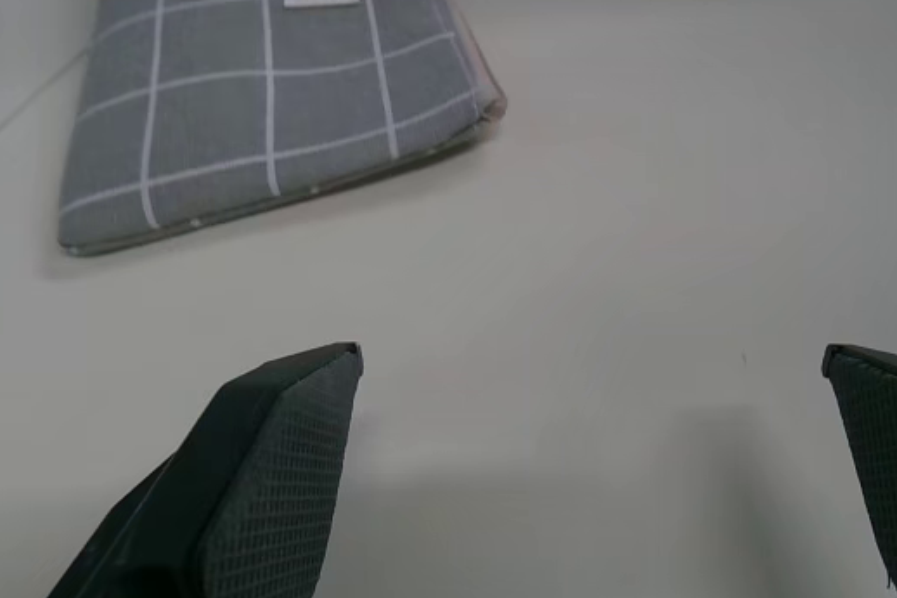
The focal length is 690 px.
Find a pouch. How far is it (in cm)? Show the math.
Position in the image: (272, 47)
Opposite edges: (85, 73), (492, 73)
Span in pixels = 492 − 85 = 407 px
Actual span ≈ 12.9 cm
Distance from the camera = focal length × actual span ÷ span in pixels = 690 × 12.9 ÷ 407 = 21.9 cm
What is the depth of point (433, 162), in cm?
19.2
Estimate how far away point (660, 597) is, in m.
0.110
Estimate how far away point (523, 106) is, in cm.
20.4
